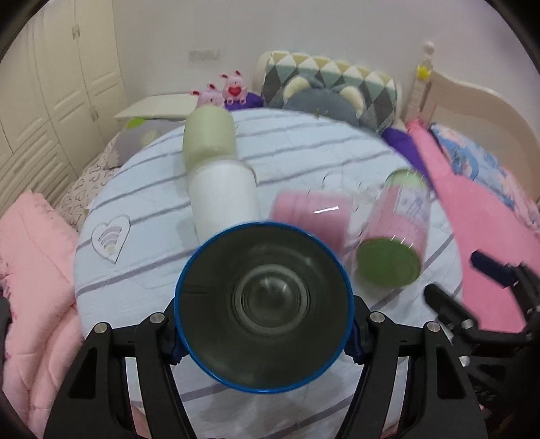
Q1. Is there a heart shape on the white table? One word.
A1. Yes

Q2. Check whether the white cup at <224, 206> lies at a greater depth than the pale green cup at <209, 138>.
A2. Nope

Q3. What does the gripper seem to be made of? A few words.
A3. Black plastic

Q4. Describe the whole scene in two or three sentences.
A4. A black gripper holds a dark, round object with a blue rim above a white table with a scalloped edge. Several white, green and pink cylindrical objects are on the table. Pink bedding and padded headboards or cushions surround it, with white cabinet doors at the back left.

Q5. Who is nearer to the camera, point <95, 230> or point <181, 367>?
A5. Point <181, 367>

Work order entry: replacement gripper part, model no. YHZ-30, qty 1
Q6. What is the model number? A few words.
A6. YHZ-30

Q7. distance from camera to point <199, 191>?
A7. 17.8 cm

